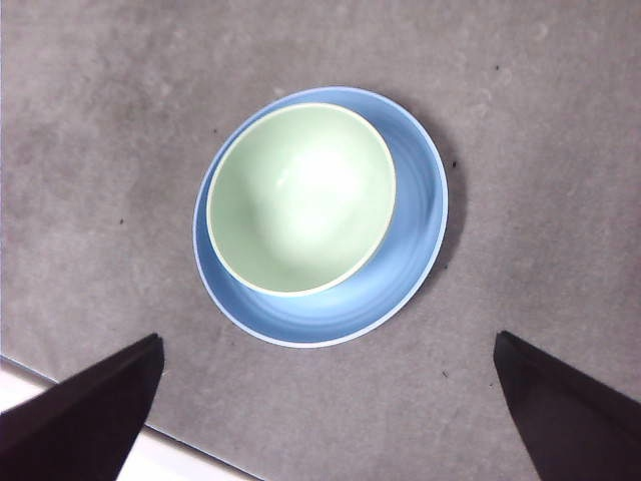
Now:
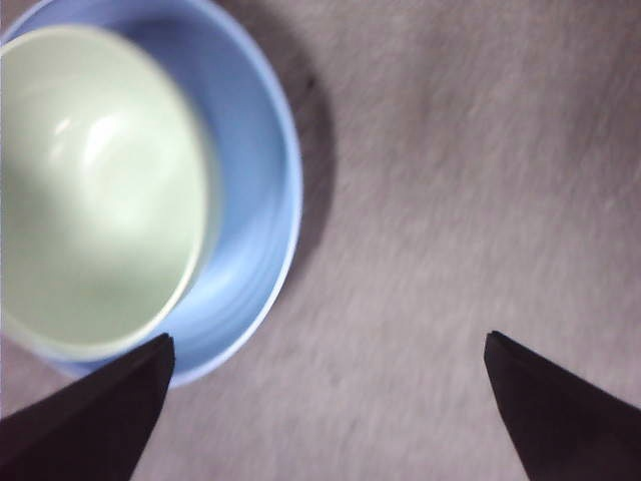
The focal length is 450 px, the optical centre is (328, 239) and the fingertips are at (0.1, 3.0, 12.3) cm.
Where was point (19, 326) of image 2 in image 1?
[226, 264]
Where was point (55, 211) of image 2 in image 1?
[262, 220]
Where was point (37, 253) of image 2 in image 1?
[245, 240]
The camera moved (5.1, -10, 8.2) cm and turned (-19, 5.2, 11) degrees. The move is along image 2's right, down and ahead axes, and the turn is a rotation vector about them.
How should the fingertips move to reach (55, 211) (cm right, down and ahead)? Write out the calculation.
Match in image 1: (262, 220)
Lens distortion: small
With the camera's turn undone = (262, 220) rotated by (19, -5.2, -11) degrees = (196, 80)
Disparity in x = 196 - 55 = 141 px
Pixels from centre = 196 - 328 = -132 px
Depth = (focal length · move right - pixels from centre · move ahead) / disparity = (450 · 5.1 - (-132) · 8.2) / 141 = (2295 - (-1082.4)) / 141 = 3377.4 / 141 = 24.0 cm
Right of the camera ≈ -14.4 cm
Down from the camera ≈ -1.4 cm
From the fingertips = (right, down, depth) - fingertips = (-14.4, -1.4, 24.0) - (0.1, 3.0, 12.3) = (-14.5, -4.4, 11.7) cm
Would closing now pinch that exact spot? no
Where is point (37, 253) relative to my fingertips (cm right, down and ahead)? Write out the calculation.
Match in image 1: (245, 240)
Lens distortion: small
With the camera's turn undone = (245, 240) rotated by (19, -5.2, -11) degrees = (183, 106)
Disparity in y = 106 - 253 = -147 px
Pixels from centre = 106 - 239 = -133 px
Depth = (focal length · move down - pixels from centre · move ahead) / disparity = (450 · (-10) - (-133) · 8.2) / (-147) = (-4500 - (-1090.6)) / (-147) = -3409.4 / (-147) = 23.2 cm
Right of the camera = (x - centre x) · depth / focal length = (37 - 328) · 23.2 / 450 = -15.0 cm
Down from the camera = (y - centre y) · depth / focal length = (253 - 239) · 23.2 / 450 = 0.7 cm
From the fingertips = (right, down, depth) - fingertips = (-15.0, 0.7, 23.2) - (0.1, 3.0, 12.3) = (-15.1, -2.3, 10.9) cm
Would closing now pinch that exact spot? no
